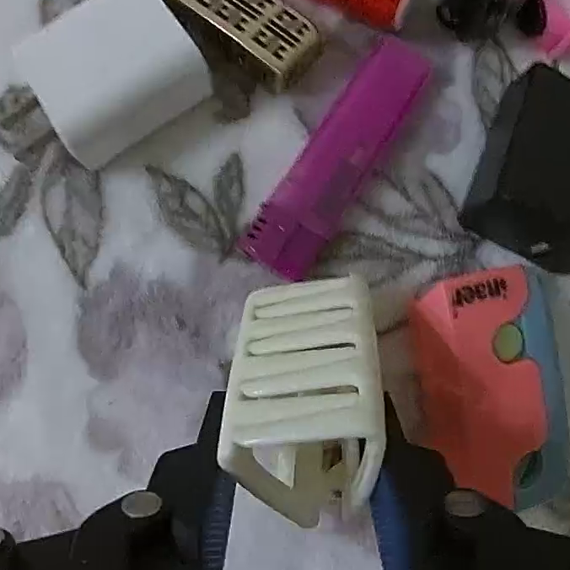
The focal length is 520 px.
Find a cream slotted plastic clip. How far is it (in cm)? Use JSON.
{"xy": [301, 371], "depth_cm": 9.9}
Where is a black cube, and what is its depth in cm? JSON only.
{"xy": [551, 169], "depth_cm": 12.4}
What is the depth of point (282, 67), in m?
0.133
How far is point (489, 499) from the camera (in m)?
0.078
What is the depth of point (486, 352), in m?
0.126
